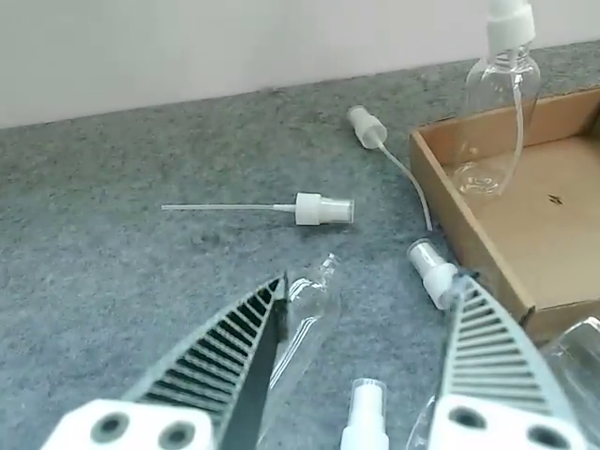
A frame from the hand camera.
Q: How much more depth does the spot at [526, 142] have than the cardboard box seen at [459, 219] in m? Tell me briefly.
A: Approximately 0.073 m.
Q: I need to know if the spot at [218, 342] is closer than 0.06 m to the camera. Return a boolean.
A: False
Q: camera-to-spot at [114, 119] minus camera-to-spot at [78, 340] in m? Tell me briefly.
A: The spot at [114, 119] is 0.184 m farther back.
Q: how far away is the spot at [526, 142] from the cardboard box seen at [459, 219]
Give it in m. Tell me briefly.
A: I get 0.122 m.
